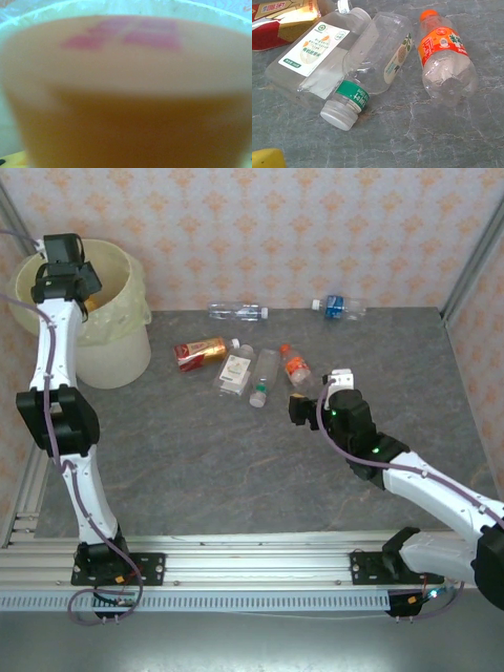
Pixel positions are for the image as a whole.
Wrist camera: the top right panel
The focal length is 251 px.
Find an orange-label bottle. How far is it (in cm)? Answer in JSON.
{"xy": [444, 52], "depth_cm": 28.7}
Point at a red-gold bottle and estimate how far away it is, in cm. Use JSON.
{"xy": [278, 20], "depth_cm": 38.4}
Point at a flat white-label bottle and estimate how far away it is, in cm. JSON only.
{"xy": [313, 59], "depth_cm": 32.5}
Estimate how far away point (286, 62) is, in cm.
32.8
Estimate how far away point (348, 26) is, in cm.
35.2
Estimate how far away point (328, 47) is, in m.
0.334
